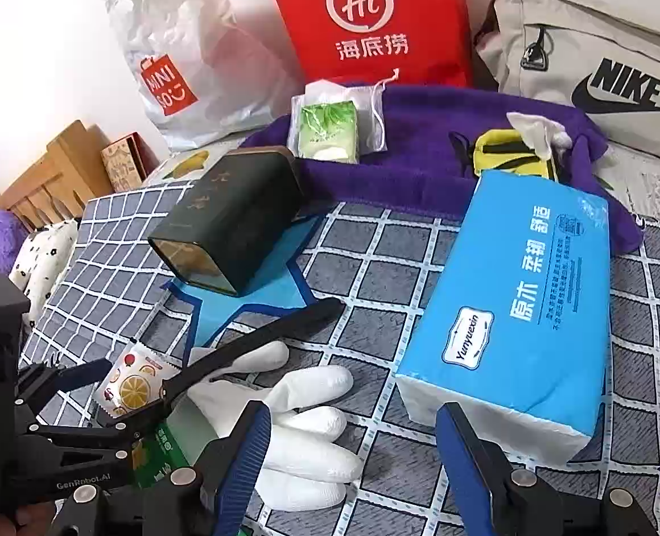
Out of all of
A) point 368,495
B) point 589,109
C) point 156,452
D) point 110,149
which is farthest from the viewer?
point 110,149

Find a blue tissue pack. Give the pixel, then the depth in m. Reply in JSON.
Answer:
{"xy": [517, 318], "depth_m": 0.129}

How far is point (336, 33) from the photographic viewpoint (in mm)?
388

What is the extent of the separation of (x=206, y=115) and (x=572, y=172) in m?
0.458

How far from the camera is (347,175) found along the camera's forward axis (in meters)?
0.283

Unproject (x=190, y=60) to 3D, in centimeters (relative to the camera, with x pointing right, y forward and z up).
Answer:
(-18.6, 38.1, 28.1)

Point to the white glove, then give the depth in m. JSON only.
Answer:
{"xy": [312, 433], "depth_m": 0.163}

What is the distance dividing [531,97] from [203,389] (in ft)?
1.420

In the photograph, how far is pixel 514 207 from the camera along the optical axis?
17.4 centimetres

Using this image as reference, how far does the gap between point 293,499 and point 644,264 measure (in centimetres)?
28.1

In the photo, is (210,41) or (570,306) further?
(210,41)

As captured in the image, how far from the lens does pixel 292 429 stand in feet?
0.534

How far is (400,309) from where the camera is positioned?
0.220m

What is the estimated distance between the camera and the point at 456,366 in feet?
0.415

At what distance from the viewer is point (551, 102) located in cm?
30.6

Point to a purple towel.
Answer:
[426,170]

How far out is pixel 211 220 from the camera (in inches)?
9.47

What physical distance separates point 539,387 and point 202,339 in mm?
224

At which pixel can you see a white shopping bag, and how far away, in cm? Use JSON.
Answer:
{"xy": [176, 57], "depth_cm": 37.8}

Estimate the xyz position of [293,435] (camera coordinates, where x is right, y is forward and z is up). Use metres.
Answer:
(-0.019, 0.156, -0.080)

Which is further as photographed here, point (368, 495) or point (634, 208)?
point (634, 208)

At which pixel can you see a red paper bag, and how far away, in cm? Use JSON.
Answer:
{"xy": [375, 17], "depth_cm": 35.2}

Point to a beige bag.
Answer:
(614, 74)
